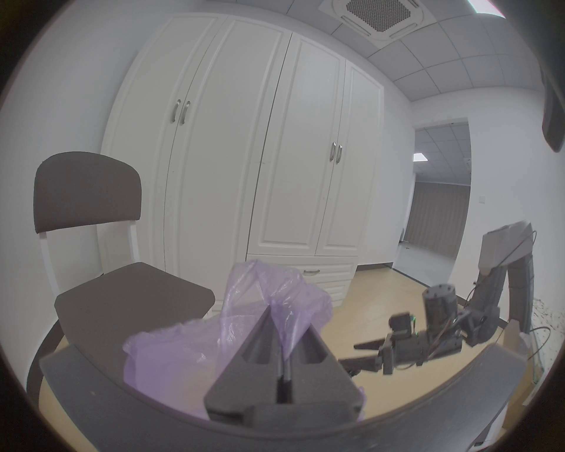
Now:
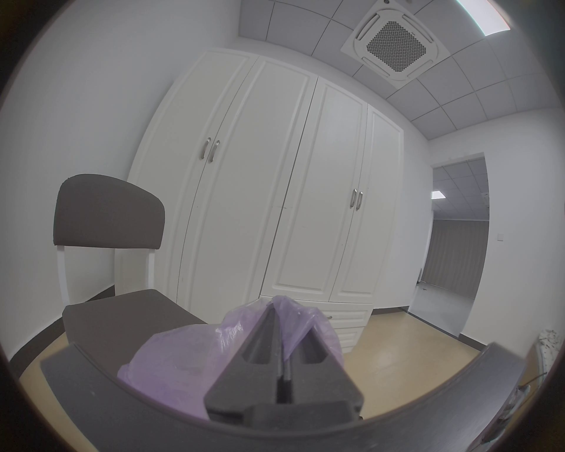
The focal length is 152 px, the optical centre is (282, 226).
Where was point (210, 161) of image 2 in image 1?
[182, 124]
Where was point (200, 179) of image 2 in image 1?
[173, 142]
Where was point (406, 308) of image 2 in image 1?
[390, 264]
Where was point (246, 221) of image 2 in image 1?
[225, 179]
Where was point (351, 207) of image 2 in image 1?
[331, 160]
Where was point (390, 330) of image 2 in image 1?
[376, 284]
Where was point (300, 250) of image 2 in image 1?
[282, 205]
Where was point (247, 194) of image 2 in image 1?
[224, 152]
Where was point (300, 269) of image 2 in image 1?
[284, 225]
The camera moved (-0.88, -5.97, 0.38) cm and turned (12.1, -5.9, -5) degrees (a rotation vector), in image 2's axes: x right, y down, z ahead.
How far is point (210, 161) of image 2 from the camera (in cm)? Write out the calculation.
Same point in image 1: (182, 124)
Lens distortion: too large to triangulate
Depth by eye ≈ 62.3 cm
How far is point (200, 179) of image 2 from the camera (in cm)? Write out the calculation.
Same point in image 1: (173, 142)
Lens distortion: too large to triangulate
Depth by eye ≈ 61.8 cm
